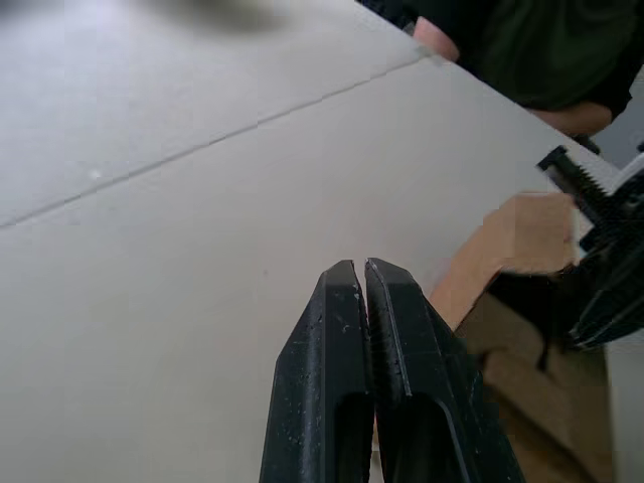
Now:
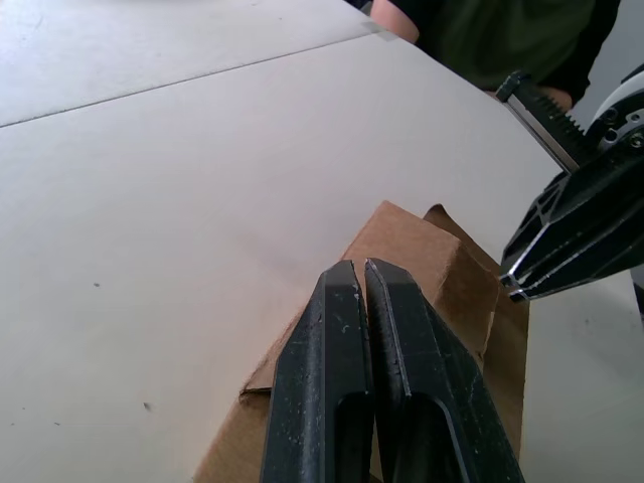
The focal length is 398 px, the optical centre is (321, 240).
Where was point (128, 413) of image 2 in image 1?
hidden
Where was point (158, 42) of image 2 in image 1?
[247, 79]
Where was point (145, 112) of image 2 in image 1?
[248, 146]
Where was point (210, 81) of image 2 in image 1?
[294, 115]
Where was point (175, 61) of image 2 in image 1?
[263, 97]
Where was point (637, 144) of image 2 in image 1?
out of view
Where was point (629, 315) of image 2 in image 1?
out of view
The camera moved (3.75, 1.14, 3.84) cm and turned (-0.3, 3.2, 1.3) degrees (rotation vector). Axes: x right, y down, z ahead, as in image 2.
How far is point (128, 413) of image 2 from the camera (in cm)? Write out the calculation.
In image 1: hidden, so can't triangulate
Depth by eye ≈ 12.5 cm
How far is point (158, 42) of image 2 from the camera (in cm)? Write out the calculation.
In image 1: (247, 79)
Lens distortion: small
Without the rotation = (247, 79) rotated by (0.3, -3.2, -1.3) degrees = (220, 77)
Disparity in x = 220 - 158 = 62 px
Pixels from centre = 220 - 321 = -101 px
Depth = (focal length × move right - pixels from centre × move ahead) / disparity = (398 × 3.75 - (-101) × 3.84) / 62 = (1492.5 - (-387.84)) / 62 = 1880.34 / 62 = 30.3 cm
